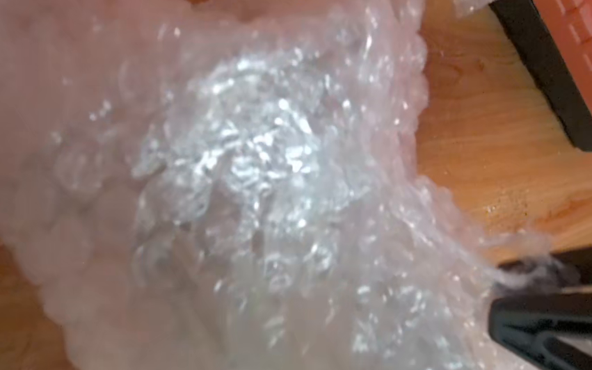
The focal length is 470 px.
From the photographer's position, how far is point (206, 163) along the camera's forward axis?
0.283 feet

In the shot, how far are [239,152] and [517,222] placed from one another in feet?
0.957

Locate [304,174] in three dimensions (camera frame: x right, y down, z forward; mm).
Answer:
(2, -2, 95)

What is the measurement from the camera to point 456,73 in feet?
0.986

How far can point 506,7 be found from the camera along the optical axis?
13.24 inches

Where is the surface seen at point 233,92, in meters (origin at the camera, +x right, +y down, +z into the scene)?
(-0.011, -0.015, 0.084)

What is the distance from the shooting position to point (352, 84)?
0.097 m

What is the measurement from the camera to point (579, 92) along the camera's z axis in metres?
0.362

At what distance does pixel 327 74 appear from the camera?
9.3 centimetres

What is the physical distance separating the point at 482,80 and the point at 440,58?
49 millimetres

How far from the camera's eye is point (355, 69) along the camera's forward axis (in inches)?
3.78

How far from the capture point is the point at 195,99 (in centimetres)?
8.2

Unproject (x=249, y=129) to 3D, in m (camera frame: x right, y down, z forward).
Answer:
(-0.009, -0.010, 0.088)

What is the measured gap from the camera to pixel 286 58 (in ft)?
0.286
